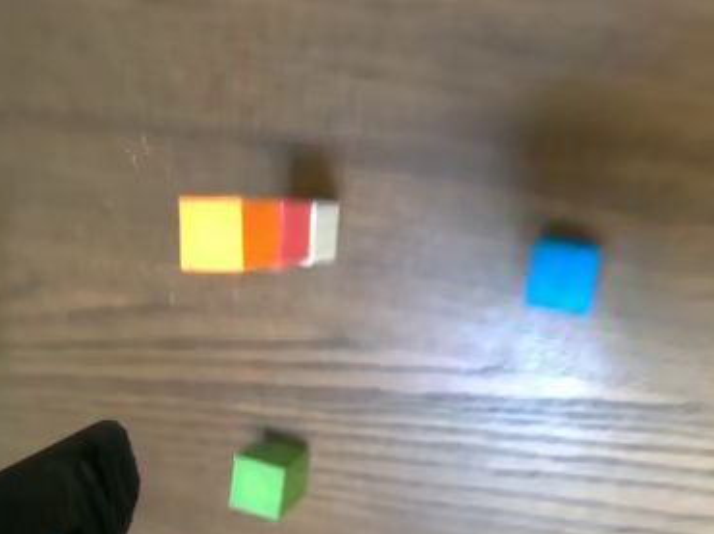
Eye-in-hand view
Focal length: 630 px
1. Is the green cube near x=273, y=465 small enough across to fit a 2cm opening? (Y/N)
N
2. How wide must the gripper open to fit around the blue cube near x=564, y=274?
about 2.6cm
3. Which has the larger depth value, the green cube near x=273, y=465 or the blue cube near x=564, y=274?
the green cube
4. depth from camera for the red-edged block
about 26.0cm
